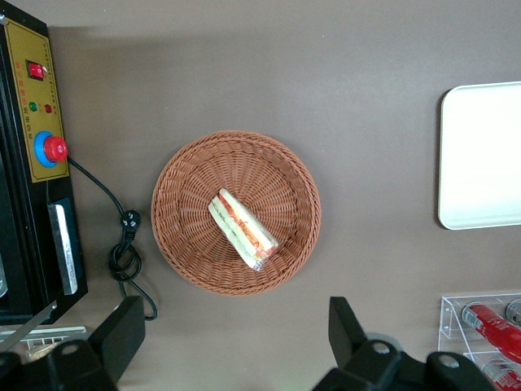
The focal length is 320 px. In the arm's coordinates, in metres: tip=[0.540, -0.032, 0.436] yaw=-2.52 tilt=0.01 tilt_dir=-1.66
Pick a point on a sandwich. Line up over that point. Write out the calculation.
Sandwich: at (242, 231)
Where the gripper would land: (253, 192)
Gap right in the picture ≈ -0.018 m
Gap up in the picture ≈ -0.052 m
Picture right, in the arm's axes = (cos(yaw), sin(yaw)) = (cos(-2.52), sin(-2.52)) = (-0.813, -0.582)
Picture up, in the arm's axes = (-sin(yaw), cos(yaw)) = (0.582, -0.813)
Move = gap right × picture right + gap up × picture up = -0.018 × (-0.813, -0.582) + (-0.052) × (0.582, -0.813) = (-0.016, 0.053) m
Target = tip + move = (0.540, -0.032) + (-0.016, 0.053) = (0.524, 0.021) m
Length of the move = √((-0.016)² + 0.053²) = 0.055 m
Lined up already (within 0.02 m)? 0.055 ≥ 0.02, so no
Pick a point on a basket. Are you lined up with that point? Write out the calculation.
Basket: at (191, 204)
Where the gripper would land: (253, 192)
Gap right in the picture ≈ -0.114 m
Gap up in the picture ≈ -0.019 m
Picture right, in the arm's axes = (cos(yaw), sin(yaw)) = (cos(-2.52), sin(-2.52)) = (-0.813, -0.582)
Picture up, in the arm's axes = (-sin(yaw), cos(yaw)) = (0.582, -0.813)
Move = gap right × picture right + gap up × picture up = -0.114 × (-0.813, -0.582) + (-0.019) × (0.582, -0.813) = (0.082, 0.082) m
Target = tip + move = (0.540, -0.032) + (0.082, 0.082) = (0.622, 0.050) m
Length of the move = √(0.082² + 0.082²) = 0.116 m
Lined up (within 0.02 m)? 0.116 ≥ 0.02, so no
